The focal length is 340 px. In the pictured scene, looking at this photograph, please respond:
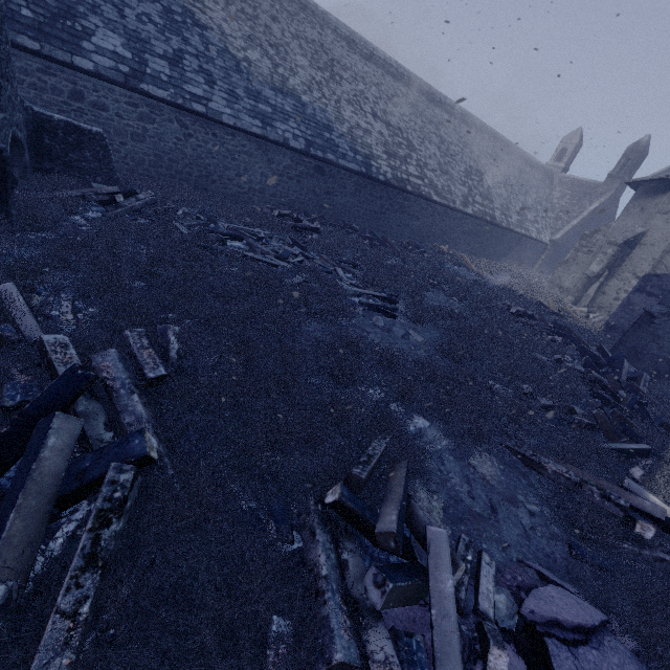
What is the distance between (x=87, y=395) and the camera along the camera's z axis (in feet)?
10.1

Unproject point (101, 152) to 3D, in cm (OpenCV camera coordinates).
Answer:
(-605, -472, 866)

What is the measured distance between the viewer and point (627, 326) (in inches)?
543

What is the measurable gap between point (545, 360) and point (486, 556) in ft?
24.3

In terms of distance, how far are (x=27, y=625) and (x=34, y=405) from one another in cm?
148

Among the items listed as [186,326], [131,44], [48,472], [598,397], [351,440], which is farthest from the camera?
[131,44]

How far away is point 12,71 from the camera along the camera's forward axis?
6320 millimetres

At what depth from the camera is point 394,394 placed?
5203 millimetres

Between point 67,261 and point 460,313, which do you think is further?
point 460,313

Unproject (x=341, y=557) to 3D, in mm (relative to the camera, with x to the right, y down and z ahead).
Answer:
(56, 1817, 2736)

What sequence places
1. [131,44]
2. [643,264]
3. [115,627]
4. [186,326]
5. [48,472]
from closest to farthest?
[115,627] < [48,472] < [186,326] < [131,44] < [643,264]

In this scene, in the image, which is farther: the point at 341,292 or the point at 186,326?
the point at 341,292

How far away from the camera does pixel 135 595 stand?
2135 mm

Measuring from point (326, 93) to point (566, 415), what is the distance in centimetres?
1610

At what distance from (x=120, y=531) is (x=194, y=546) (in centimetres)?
51

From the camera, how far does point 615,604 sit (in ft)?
10.5

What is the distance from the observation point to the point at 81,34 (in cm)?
945

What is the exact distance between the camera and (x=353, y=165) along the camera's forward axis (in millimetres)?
15195

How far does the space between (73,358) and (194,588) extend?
2.41m

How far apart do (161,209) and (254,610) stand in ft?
30.6

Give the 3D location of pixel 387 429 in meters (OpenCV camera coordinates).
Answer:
(0.68, 1.22, 4.32)

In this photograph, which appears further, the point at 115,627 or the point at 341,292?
the point at 341,292

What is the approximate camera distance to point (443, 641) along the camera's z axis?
2.37 metres
